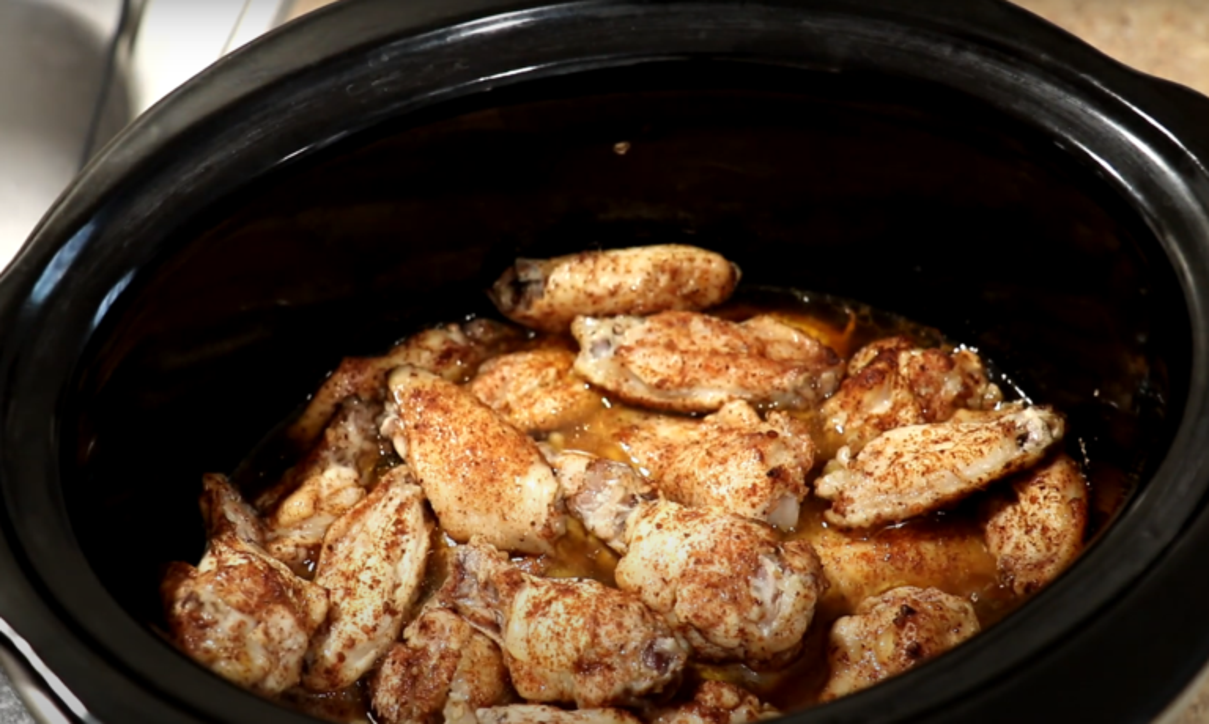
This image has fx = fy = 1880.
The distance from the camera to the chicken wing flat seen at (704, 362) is 59 centimeters.
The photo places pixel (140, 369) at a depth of 54 centimeters.
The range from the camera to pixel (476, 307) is 63 centimeters.
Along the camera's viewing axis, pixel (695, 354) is 59 centimeters out.
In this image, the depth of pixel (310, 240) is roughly 57 centimeters.
